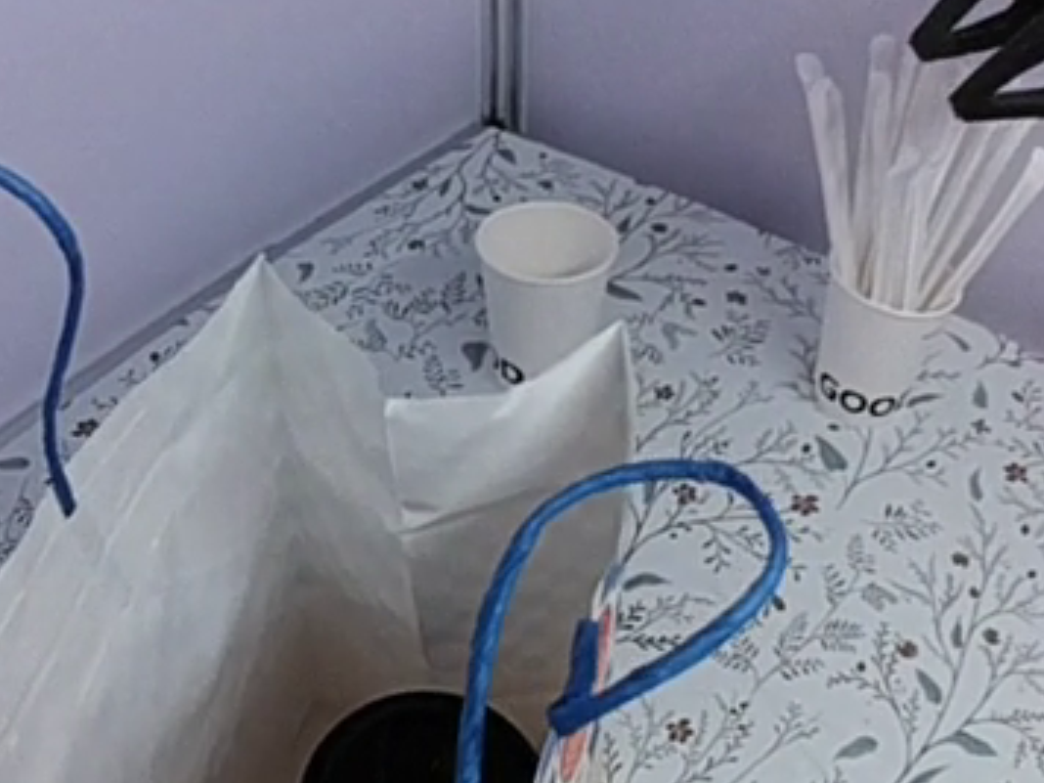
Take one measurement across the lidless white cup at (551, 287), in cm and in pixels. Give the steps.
Physical size: about 7.7 cm
Endpoints: (484, 298), (608, 278)
Apparent size = sqrt((608 - 484)^2 + (298 - 278)^2) = 126 px
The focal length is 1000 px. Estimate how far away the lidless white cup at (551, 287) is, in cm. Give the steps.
Distance = focal length * physical size / apparent size = 1000 * 7.7 / 126 = 61.1 cm
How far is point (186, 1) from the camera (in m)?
0.630
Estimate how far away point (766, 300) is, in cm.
74.5
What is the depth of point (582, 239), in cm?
63.3
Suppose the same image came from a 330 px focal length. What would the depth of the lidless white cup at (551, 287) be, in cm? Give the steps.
Distance = focal length * physical size / apparent size = 330 * 7.7 / 126 = 20.2 cm
